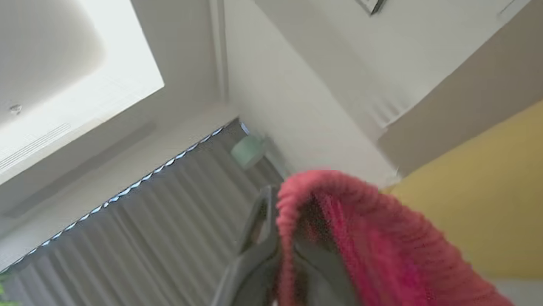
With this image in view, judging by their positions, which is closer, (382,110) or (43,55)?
(382,110)

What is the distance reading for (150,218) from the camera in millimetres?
3534

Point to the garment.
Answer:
(403, 299)

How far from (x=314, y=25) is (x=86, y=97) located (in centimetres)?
188.1

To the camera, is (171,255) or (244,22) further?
(171,255)

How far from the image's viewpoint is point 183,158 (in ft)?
12.346

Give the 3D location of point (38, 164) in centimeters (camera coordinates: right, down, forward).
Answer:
(-184.2, 9.2, 287.8)

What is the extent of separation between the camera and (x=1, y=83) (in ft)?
7.442

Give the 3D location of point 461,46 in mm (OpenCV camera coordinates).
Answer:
(747, -421, 1405)

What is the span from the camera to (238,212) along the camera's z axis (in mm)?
3583

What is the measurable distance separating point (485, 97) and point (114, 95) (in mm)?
2645

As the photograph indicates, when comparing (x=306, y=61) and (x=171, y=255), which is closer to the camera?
(x=306, y=61)

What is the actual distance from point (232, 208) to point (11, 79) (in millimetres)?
2087

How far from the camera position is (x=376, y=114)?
1833mm

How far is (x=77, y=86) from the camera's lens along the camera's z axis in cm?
268.9

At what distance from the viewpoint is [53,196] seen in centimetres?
343.1

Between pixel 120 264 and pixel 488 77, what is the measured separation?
10.981 ft

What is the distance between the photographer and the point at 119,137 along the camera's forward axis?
330.5cm
